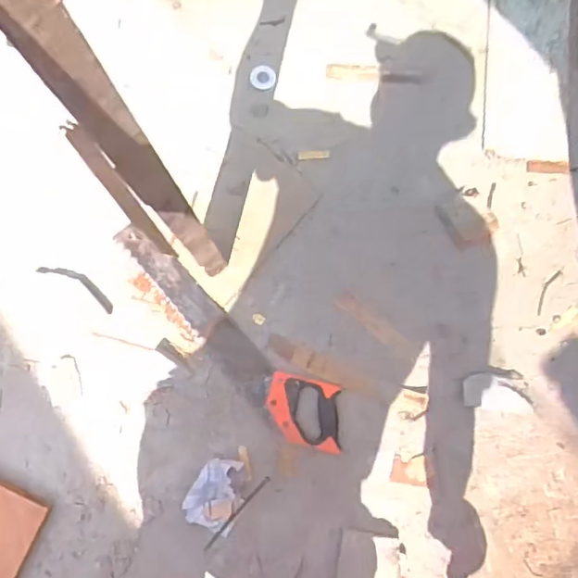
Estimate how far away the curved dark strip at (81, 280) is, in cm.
111.2
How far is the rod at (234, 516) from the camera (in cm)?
102.0
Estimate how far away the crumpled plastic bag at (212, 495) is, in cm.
100.4
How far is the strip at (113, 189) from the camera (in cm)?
52.8
